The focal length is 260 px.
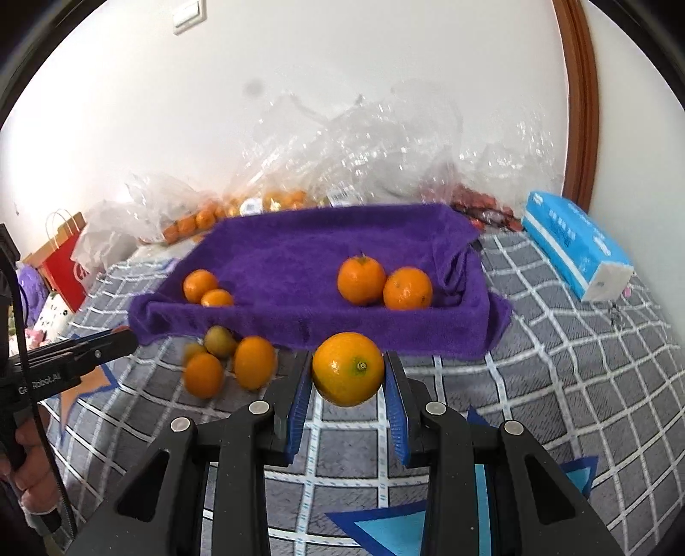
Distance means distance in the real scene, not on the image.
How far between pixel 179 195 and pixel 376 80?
0.404 m

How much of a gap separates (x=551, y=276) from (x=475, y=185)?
223 mm

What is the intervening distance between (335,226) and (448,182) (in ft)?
0.550

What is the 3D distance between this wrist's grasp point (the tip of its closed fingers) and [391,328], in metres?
0.062

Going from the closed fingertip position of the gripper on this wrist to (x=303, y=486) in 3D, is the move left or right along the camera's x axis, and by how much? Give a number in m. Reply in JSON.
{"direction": "left", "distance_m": 0.027}

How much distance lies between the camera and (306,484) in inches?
4.82

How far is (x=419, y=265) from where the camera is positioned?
0.273m

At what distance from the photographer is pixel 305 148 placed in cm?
39.2

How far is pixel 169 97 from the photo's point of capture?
0.363 m

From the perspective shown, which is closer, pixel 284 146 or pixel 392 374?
pixel 392 374

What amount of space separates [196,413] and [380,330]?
15.5 centimetres

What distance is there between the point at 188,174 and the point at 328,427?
1.983 ft

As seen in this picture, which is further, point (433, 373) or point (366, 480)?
point (433, 373)

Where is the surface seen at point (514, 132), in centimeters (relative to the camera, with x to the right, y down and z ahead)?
(27.7, -26.4, 31.3)

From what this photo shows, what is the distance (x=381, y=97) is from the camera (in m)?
0.374

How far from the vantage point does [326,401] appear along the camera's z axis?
16.9 cm

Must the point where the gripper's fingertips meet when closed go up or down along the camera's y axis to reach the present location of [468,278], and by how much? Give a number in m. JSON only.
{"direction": "up", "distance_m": 0.048}

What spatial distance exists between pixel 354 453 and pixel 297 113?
1.417 ft

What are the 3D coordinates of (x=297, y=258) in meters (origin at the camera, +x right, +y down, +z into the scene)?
(-0.060, -0.040, 0.310)

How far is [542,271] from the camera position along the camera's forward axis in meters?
0.229

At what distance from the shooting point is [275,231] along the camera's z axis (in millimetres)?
361

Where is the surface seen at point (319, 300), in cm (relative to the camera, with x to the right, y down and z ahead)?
(-2.6, 0.9, 24.7)

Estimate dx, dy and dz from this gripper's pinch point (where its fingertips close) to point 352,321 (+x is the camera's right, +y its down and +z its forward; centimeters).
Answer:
(0.2, -1.5, 5.6)

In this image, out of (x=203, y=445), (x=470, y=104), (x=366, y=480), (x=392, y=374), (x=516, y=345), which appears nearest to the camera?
(x=203, y=445)

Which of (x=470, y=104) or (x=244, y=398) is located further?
(x=470, y=104)

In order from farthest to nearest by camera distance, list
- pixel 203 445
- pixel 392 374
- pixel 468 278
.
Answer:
1. pixel 468 278
2. pixel 392 374
3. pixel 203 445

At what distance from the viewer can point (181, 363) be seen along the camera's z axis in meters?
0.202
